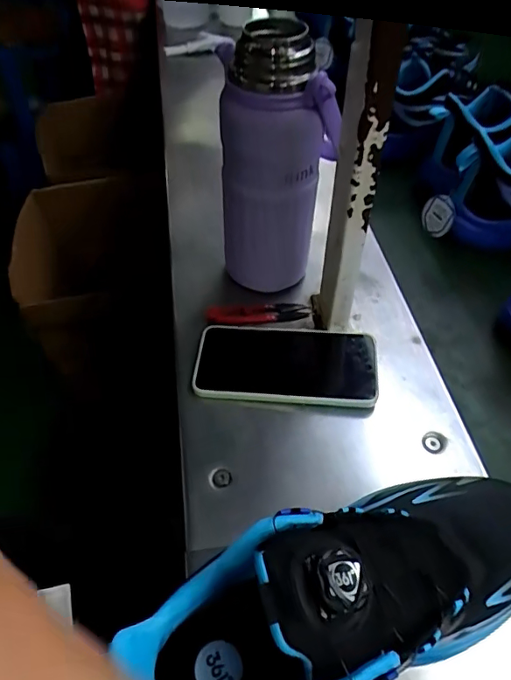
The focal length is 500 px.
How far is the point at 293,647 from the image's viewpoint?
0.710ft

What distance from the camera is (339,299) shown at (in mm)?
437

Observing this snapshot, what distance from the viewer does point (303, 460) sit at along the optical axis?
401 millimetres

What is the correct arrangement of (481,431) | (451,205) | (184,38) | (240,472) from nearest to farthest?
(240,472) → (481,431) → (451,205) → (184,38)

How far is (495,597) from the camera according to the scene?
0.285 m

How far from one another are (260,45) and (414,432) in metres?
0.327

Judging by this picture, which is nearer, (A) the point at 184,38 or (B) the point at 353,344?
(B) the point at 353,344

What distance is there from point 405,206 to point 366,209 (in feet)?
0.955

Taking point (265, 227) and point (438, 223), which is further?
point (438, 223)

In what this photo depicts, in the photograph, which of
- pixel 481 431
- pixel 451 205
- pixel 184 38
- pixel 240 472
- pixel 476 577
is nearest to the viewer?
pixel 476 577

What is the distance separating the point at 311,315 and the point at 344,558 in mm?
306

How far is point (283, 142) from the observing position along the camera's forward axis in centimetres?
40.2

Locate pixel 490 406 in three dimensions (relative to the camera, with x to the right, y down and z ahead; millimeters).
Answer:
(217, 62, 464)

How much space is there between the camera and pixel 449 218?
23.40 inches

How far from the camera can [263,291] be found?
20.60 inches

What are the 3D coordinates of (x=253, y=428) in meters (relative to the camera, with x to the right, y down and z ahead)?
(-0.002, 0.075, 0.425)

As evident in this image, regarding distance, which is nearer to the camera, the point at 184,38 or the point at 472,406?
the point at 472,406

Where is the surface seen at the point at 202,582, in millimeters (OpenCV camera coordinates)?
(-27, 124, 257)

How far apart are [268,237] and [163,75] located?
0.488 m

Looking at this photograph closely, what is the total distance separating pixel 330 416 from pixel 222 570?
197mm

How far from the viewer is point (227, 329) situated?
478 mm

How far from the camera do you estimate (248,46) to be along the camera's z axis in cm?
37.4

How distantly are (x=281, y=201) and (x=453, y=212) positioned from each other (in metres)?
0.253
